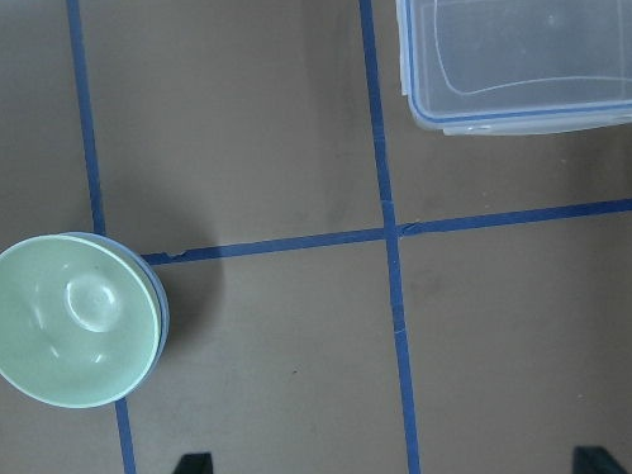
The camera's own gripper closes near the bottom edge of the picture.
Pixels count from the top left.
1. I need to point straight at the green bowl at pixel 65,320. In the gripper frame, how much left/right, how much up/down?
left 24.8 centimetres, then down 3.2 centimetres
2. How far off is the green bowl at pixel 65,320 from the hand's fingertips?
41.0 centimetres
